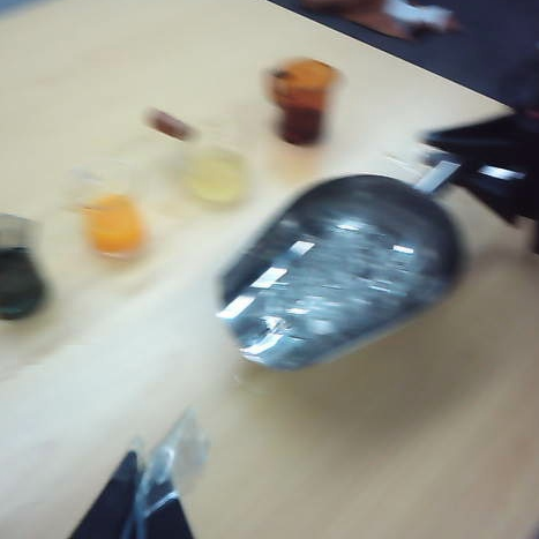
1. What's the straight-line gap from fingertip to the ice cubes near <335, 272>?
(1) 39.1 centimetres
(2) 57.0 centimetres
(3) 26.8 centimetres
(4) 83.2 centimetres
(3) 26.8 centimetres
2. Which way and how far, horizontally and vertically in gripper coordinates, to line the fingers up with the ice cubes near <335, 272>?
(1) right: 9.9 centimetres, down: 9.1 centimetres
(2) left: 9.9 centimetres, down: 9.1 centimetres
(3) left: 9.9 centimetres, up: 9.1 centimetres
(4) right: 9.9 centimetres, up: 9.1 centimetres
(1) right: 9.9 centimetres, down: 9.1 centimetres
